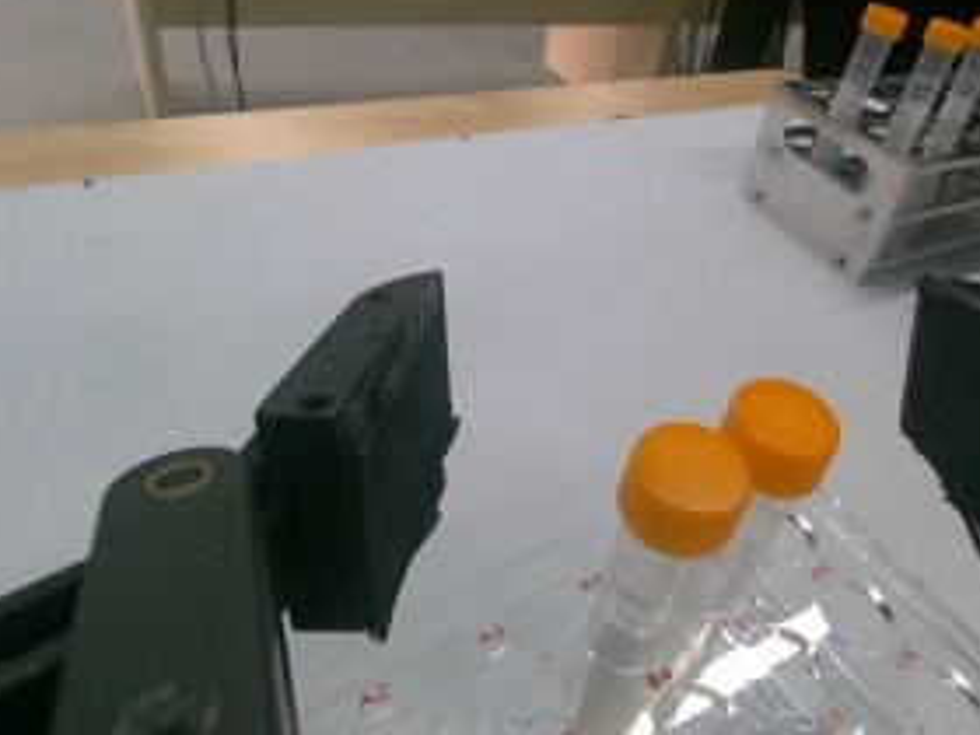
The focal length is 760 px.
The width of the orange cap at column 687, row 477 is 0.8 inches.
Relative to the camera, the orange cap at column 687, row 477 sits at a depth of 4.8 inches.
